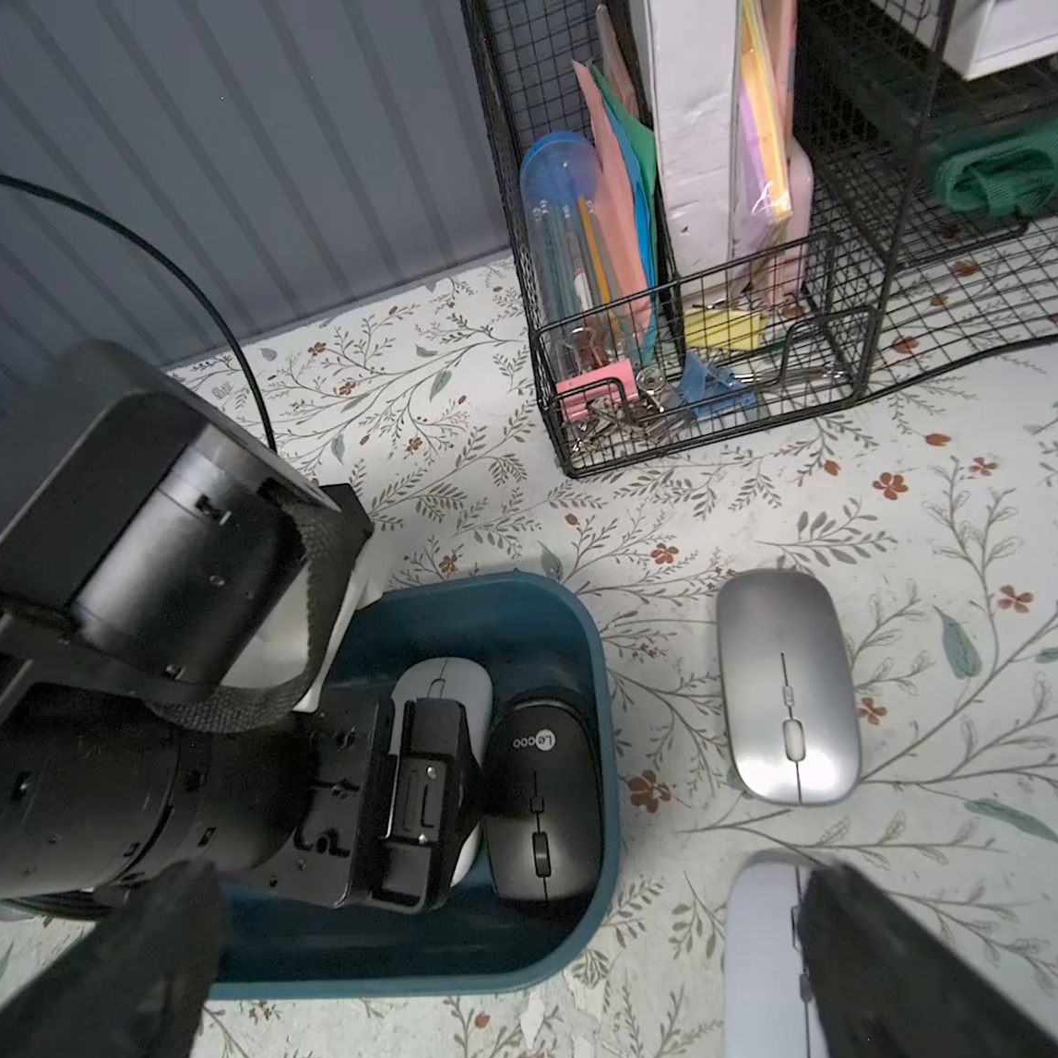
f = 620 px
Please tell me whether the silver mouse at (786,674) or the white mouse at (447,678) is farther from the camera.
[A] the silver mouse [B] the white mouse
B
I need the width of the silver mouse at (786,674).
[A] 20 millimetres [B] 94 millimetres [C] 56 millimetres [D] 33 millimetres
C
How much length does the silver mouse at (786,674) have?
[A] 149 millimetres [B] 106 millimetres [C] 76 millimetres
B
